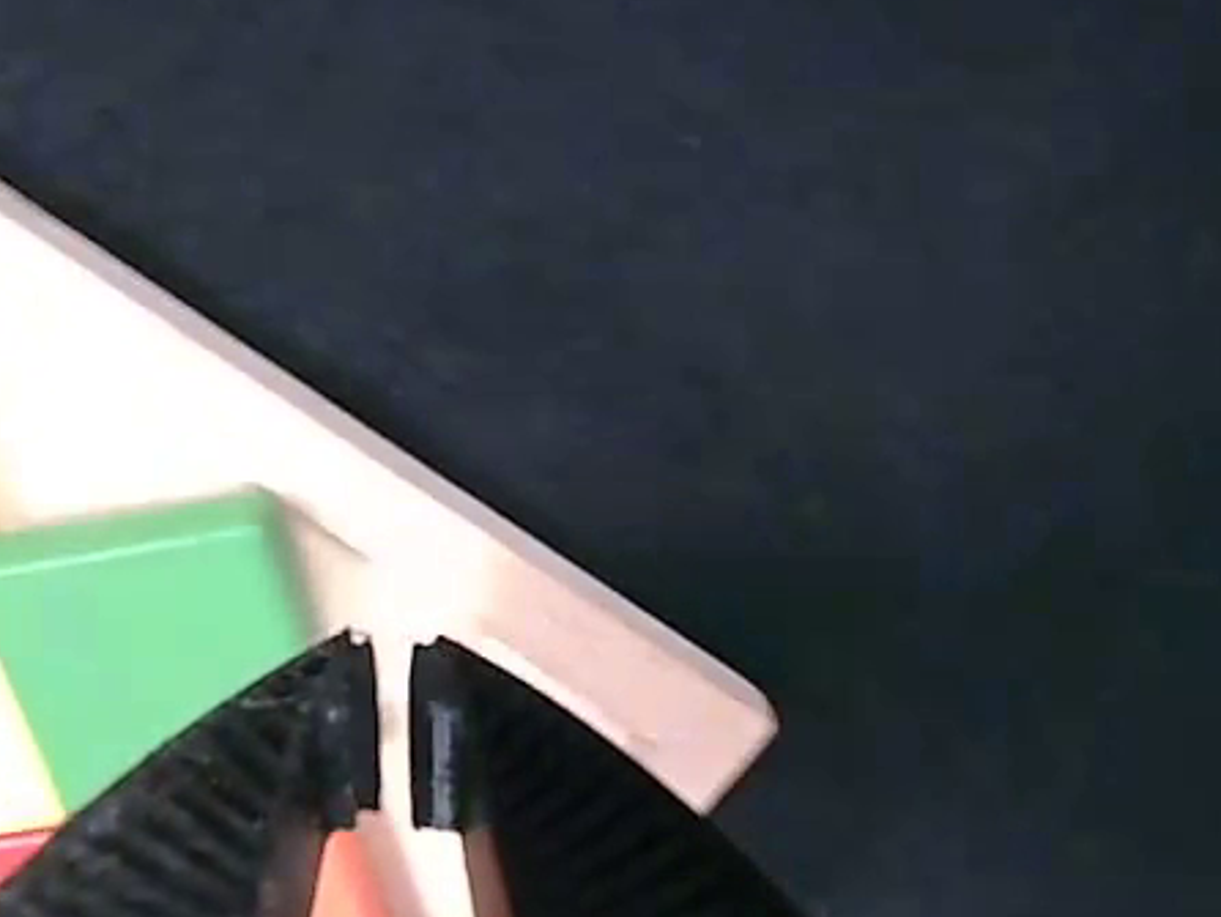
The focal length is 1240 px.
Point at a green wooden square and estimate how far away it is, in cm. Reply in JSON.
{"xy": [130, 622], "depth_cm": 14.5}
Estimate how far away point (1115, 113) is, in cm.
13.3
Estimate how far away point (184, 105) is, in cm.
13.4
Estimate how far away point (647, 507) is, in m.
0.148
